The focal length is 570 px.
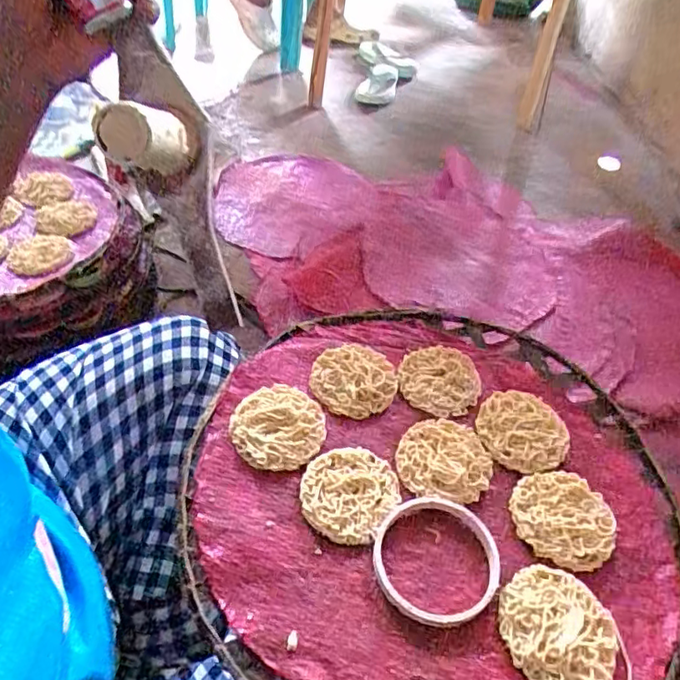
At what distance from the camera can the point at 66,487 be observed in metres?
0.47

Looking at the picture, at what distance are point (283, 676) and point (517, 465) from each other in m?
0.24

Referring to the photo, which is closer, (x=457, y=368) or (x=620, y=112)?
(x=457, y=368)

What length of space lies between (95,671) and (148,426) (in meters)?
0.21

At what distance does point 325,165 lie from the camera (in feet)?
3.74

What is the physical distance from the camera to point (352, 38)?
160.7 cm

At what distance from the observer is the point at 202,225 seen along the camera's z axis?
1.291 ft

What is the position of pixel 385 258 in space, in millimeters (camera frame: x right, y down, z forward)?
(76, -136, 946)

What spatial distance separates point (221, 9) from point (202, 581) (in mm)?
1642

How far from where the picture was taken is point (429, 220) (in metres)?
1.00

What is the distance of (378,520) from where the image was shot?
421mm

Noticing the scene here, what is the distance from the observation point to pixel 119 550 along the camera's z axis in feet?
1.57

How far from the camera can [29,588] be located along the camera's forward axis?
29.7 centimetres

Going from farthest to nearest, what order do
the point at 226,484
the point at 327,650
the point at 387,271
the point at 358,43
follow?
the point at 358,43, the point at 387,271, the point at 226,484, the point at 327,650

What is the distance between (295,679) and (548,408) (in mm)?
299

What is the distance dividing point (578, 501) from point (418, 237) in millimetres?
615

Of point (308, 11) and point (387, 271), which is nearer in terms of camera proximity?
point (387, 271)

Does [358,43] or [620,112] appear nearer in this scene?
[620,112]

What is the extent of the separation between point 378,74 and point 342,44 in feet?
0.60

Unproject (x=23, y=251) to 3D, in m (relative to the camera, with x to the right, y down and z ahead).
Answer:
(-0.397, -0.111, 0.713)

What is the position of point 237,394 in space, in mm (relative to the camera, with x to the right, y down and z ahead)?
(-87, 46, 482)

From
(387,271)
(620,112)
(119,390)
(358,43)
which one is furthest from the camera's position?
(358,43)

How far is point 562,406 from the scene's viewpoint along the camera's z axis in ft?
1.70
